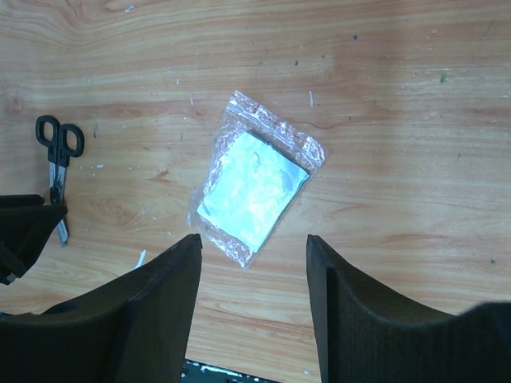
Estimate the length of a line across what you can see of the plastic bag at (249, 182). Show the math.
Physical span ~ 7.8 cm
Edge pixels: (212, 155), (285, 208)
Span in pixels = sqrt((285 - 212)**2 + (208 - 155)**2) = 90 px
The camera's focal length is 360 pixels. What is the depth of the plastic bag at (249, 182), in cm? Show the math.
Depth = focal length * physical span / span in pixels = 360 * 7.8 / 90 = 31.2 cm
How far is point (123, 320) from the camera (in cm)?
6.8
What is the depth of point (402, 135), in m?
0.26
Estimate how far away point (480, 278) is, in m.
0.26
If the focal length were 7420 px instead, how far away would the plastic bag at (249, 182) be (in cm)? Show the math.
Depth = focal length * physical span / span in pixels = 7420 * 7.8 / 90 = 643.1 cm
